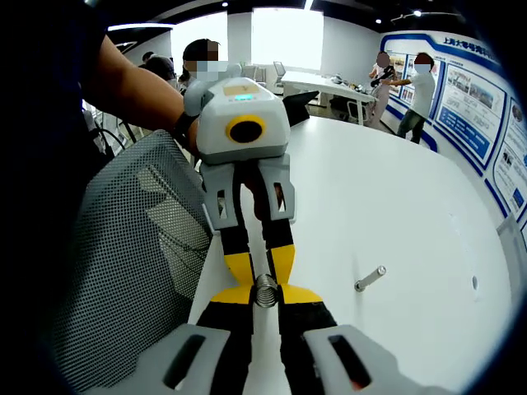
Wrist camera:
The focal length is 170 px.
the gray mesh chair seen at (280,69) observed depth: 101 inches.
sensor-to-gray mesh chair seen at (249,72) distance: 112 inches.
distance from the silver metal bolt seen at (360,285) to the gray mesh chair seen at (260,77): 170 inches.
